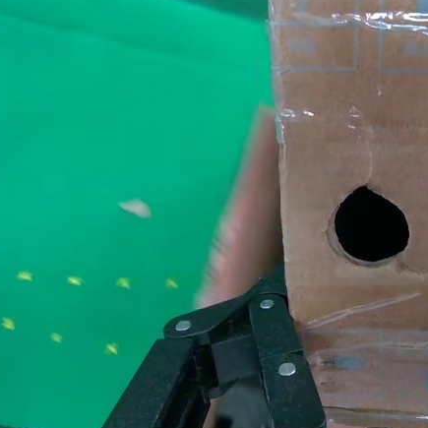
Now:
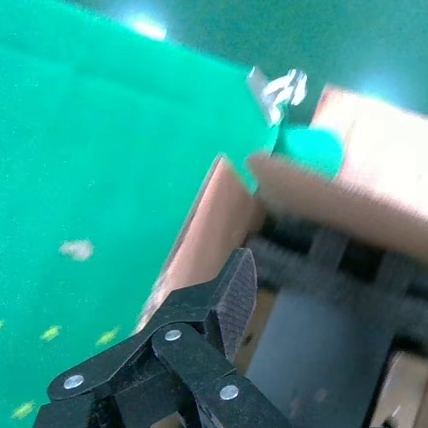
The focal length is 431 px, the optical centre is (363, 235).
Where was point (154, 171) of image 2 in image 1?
[197, 128]
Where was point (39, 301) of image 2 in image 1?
[108, 255]
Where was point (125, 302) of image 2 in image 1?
[184, 251]
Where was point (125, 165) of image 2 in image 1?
[169, 124]
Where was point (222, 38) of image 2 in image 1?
out of view
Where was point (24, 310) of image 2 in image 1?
[95, 264]
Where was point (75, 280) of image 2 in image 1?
[137, 235]
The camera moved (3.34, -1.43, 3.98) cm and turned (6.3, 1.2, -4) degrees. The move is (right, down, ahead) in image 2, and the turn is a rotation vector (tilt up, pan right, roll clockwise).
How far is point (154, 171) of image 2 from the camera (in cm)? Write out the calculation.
Same point in image 1: (197, 128)
Lens distortion: small
Corrected for the turn = (197, 128) rotated by (-6.3, -1.2, 4) degrees = (197, 165)
Parallax in x = 197 - 154 = 43 px
Pixels from centre = 197 - 363 = -166 px
Depth = (focal length * move right - pixels from centre * move ahead) / parallax = (431 * 3.34 - (-166) * 3.98) / 43 = (1439.54 - (-660.68)) / 43 = 2100.22 / 43 = 48.8 cm
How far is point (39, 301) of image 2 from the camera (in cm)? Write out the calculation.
Same point in image 1: (108, 255)
Lens distortion: too large to triangulate
Estimated depth ~ 47.6 cm
